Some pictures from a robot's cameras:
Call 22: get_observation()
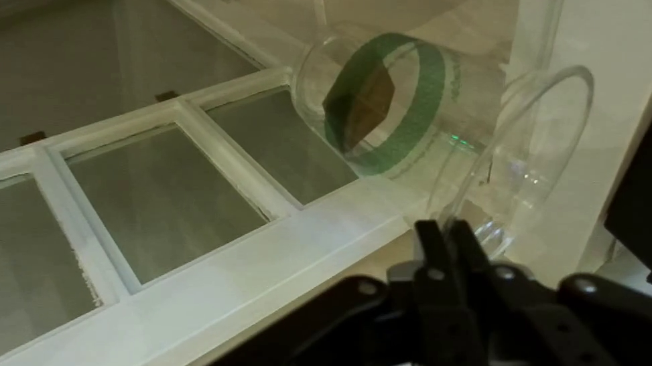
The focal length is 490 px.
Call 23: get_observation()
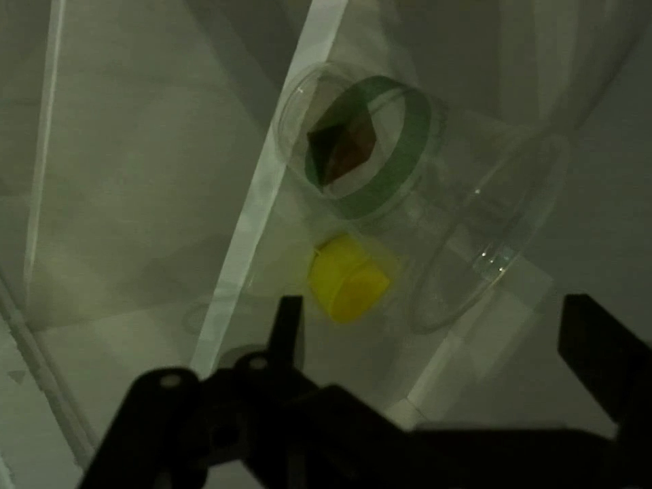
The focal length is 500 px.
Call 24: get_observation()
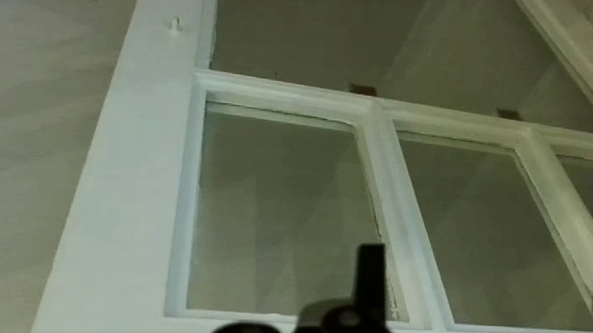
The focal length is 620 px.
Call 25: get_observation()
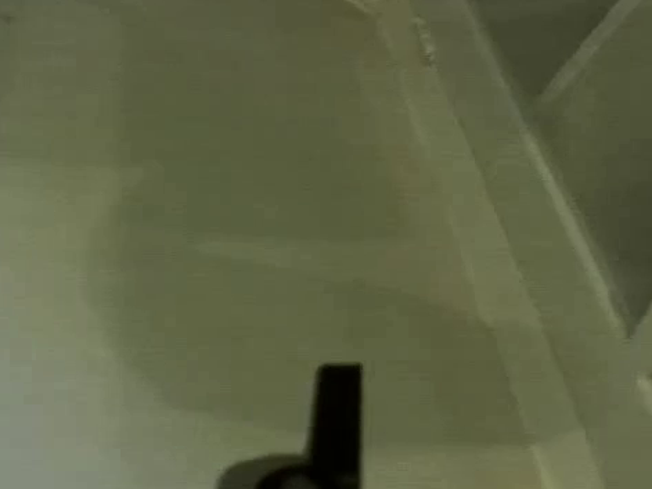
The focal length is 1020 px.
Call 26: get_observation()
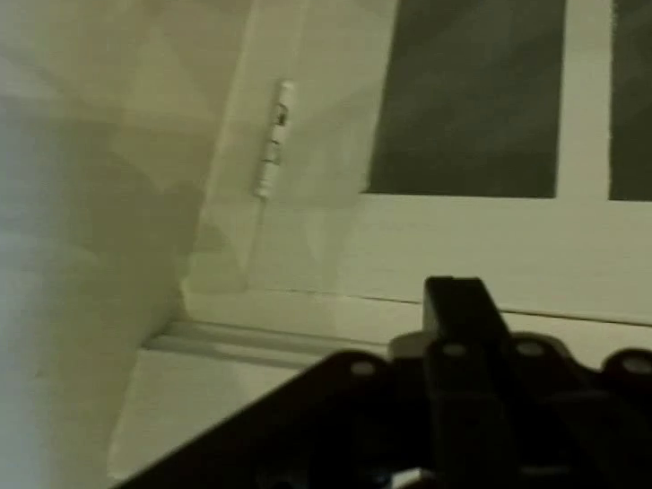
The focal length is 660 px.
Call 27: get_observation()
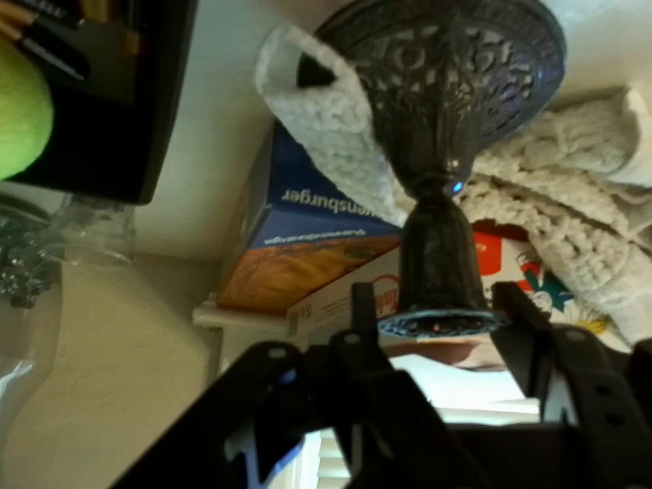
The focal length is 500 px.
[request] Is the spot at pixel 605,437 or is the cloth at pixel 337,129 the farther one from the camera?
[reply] cloth at pixel 337,129
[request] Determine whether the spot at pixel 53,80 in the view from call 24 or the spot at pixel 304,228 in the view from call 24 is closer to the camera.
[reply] spot at pixel 304,228 in the view from call 24
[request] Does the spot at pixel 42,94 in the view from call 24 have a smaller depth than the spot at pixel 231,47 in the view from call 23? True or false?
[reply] false
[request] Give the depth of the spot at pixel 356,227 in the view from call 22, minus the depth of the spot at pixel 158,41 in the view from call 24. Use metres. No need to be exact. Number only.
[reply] -0.10
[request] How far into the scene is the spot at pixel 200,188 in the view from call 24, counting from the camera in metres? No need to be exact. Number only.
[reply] 0.37
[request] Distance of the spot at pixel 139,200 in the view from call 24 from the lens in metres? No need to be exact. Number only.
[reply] 0.33
